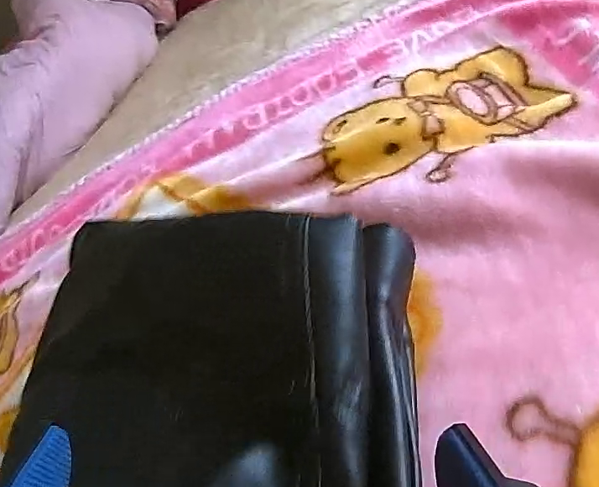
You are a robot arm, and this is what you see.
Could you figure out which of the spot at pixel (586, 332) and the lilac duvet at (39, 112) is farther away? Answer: The lilac duvet at (39, 112) is farther.
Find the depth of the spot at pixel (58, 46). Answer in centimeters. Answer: It's 96.3 centimeters away.
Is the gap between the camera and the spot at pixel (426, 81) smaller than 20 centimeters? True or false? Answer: false
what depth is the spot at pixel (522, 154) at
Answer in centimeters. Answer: The spot at pixel (522, 154) sits about 29.2 centimeters away.
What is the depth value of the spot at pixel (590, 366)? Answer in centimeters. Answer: 19.5 centimeters from the camera.
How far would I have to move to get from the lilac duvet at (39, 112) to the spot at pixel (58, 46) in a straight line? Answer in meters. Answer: Around 0.163 meters, point to point.
